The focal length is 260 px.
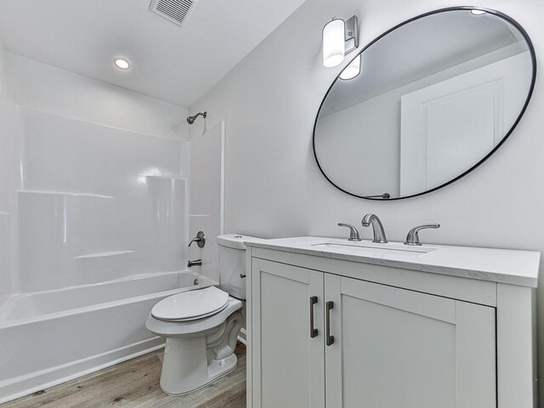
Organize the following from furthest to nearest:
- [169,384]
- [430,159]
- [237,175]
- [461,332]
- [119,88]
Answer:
[119,88] > [237,175] > [169,384] > [430,159] > [461,332]

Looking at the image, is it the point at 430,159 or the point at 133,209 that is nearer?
the point at 430,159

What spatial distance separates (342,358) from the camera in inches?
31.1

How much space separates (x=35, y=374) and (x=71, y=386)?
21cm

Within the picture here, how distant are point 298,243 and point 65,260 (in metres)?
2.18

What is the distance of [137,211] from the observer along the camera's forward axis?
260cm

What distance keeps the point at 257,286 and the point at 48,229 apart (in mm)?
2058

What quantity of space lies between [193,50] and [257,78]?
558mm

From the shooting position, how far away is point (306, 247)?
0.93 metres

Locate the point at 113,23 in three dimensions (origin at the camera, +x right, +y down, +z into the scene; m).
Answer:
(-1.06, -1.21, 1.74)

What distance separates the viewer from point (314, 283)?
876 millimetres

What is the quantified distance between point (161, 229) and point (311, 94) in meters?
2.07

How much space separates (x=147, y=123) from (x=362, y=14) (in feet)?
7.51

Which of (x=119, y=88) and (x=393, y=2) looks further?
(x=119, y=88)

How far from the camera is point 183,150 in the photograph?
2.93m

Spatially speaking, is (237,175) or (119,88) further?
(119,88)

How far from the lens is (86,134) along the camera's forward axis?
2354 mm

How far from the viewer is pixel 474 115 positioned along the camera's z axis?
0.93 metres

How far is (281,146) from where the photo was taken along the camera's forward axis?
5.61ft

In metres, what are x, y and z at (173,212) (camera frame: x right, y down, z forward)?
(-1.07, 0.10, 2.82)

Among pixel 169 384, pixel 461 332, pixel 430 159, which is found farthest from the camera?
pixel 169 384

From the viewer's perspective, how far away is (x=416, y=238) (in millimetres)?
1002

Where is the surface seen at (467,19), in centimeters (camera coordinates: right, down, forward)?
(72, -68, 95)
